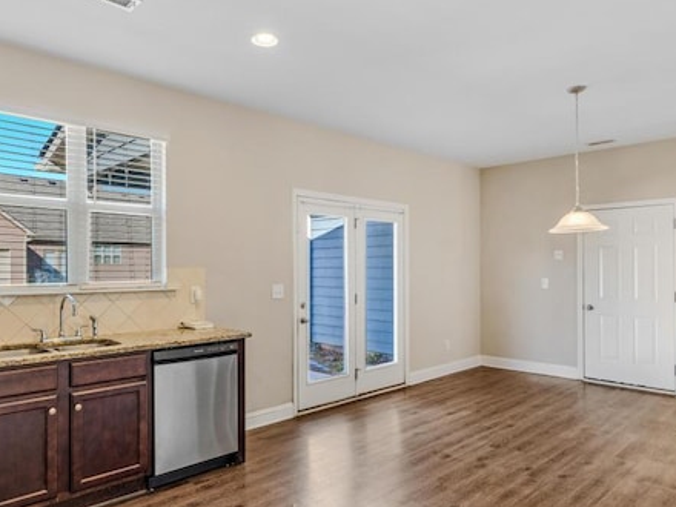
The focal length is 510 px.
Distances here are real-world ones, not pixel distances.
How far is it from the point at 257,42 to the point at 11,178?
1.78 metres

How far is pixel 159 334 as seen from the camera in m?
3.61

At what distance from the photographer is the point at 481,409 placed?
5.05 m

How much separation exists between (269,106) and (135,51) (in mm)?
1361

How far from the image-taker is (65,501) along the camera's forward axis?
2796 mm

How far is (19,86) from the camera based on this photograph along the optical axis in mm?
3175

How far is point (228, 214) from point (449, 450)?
2618mm

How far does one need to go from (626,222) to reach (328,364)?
3.84m

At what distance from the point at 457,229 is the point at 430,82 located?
3270mm

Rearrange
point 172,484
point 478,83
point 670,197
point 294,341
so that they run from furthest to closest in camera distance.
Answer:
point 670,197 > point 294,341 > point 478,83 > point 172,484

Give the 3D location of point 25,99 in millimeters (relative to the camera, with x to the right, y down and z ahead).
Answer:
(-2018, -994, 3194)

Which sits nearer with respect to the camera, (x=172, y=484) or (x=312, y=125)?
(x=172, y=484)

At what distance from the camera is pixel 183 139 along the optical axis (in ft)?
13.2

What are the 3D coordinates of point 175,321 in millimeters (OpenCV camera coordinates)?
(-1268, 535, 3882)

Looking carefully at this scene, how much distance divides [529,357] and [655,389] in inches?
57.0

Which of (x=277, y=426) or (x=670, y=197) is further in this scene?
(x=670, y=197)

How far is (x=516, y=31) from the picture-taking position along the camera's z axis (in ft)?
10.3

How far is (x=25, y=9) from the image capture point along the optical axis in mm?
2743

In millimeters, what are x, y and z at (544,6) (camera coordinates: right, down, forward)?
(1127, -1349, 2840)

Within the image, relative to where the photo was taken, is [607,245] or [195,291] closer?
[195,291]

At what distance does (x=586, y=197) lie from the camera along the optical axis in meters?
6.31

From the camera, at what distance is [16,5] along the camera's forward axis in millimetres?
2695

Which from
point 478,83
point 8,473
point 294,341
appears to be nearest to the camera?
point 8,473
